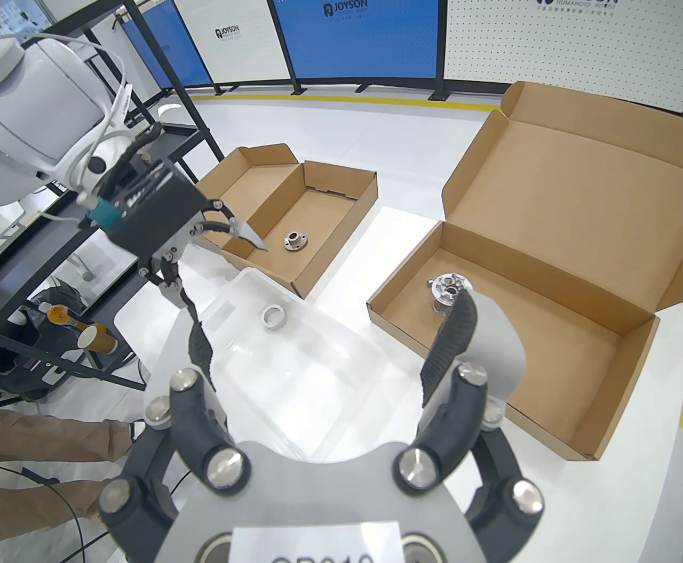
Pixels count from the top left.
In this image, the depth of the black rack seen at (176,133) is roughly 0.777 m.
The ribbed metal cylinder seen at (447,288) is at a depth of 0.390 m.
The Euclidean distance from the black rack seen at (176,133) to the ribbed metal cylinder seen at (447,288) measures 0.900 m.
